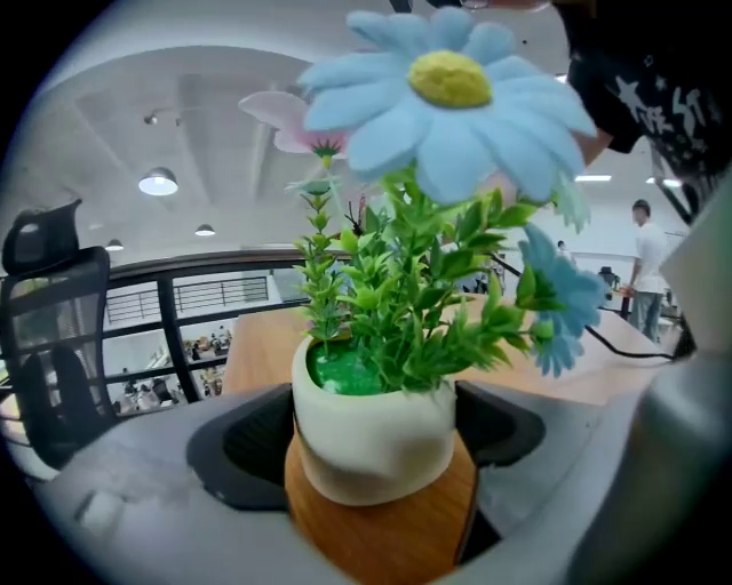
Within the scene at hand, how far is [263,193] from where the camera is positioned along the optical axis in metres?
4.068

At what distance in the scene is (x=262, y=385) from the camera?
17.2 centimetres

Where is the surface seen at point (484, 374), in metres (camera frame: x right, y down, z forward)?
(0.140, 0.096, 0.178)

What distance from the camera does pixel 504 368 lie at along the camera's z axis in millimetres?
181

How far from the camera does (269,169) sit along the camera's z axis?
3201 millimetres

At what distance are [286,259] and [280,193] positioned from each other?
5137 mm

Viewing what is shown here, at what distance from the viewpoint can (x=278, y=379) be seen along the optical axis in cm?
18.7

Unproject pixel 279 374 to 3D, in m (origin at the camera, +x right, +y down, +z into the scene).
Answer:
(-0.118, 0.102, 0.199)

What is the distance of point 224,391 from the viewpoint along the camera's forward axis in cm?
15.3

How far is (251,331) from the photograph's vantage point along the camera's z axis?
35.3cm

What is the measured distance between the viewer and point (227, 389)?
0.514 ft

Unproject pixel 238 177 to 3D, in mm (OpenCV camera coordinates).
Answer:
(-3217, -2911, 3113)

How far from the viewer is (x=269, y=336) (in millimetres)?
325
